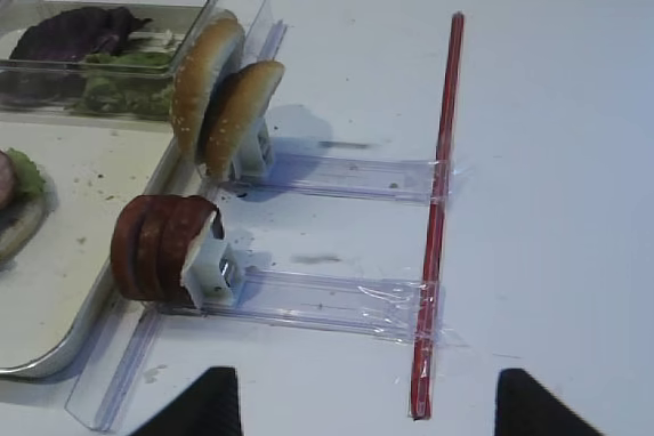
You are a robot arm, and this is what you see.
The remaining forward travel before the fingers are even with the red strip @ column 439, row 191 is 11.3 in.
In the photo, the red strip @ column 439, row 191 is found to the right of the gripper.
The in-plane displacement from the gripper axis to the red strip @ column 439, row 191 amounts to 2.1 in right and 1.1 in down.
